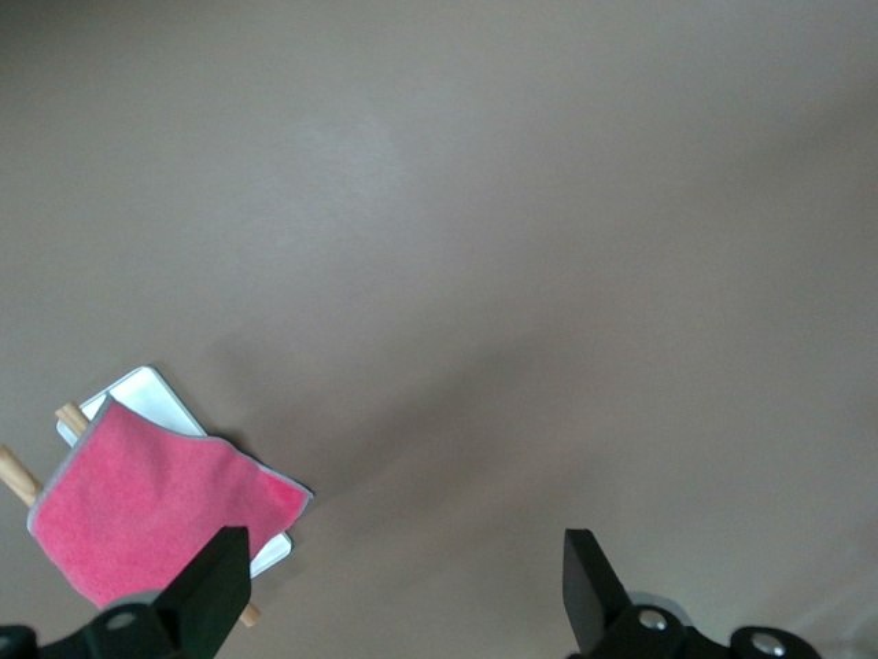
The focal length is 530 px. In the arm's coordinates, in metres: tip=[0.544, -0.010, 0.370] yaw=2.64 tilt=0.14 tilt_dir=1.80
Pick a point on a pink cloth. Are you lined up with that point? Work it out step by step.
Pink cloth: at (141, 493)
Spot straight below the gripper: (397, 326)
Offset right in the image ≈ -0.210 m
Offset up in the image ≈ -0.110 m
Image right, in the arm's axes = (cos(yaw), sin(yaw)) = (cos(2.64), sin(2.64)) = (-0.877, 0.481)
Image up, in the arm's axes = (-sin(yaw), cos(yaw)) = (-0.481, -0.877)
Move = offset right · image right + offset up · image up = -0.210 · (-0.877, 0.481) + (-0.110) · (-0.481, -0.877) = (0.237, -0.005) m
New position = tip + move = (0.544, -0.010) + (0.237, -0.005) = (0.781, -0.015) m
Distance to move = √(0.237² + (-0.005)²) = 0.237 m
Lined up (within 0.02 m)? 0.237 ≥ 0.02, so no
